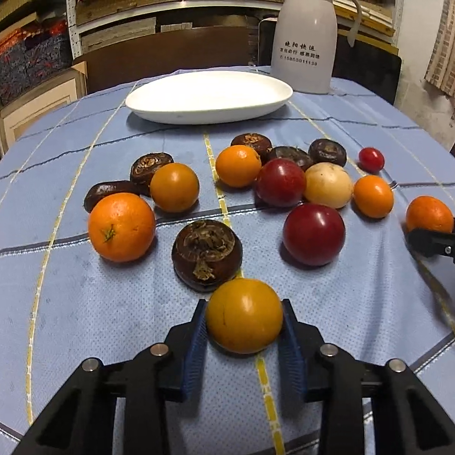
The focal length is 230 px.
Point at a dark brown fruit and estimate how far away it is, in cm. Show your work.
Pixel: (207, 250)
Endpoints: (176, 273), (235, 234)
Apparent size = √((235 − 176)² + (273 − 234)²) = 71 px
Actual size ≈ 4.1 cm
Distance from the camera = focal length × actual size ÷ apparent size = 230 × 4.1 ÷ 71 = 13.3 cm
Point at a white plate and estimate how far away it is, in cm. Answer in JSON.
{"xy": [216, 96], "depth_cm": 32.8}
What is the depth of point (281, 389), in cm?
10.3
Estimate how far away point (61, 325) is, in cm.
11.3
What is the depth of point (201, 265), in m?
0.12
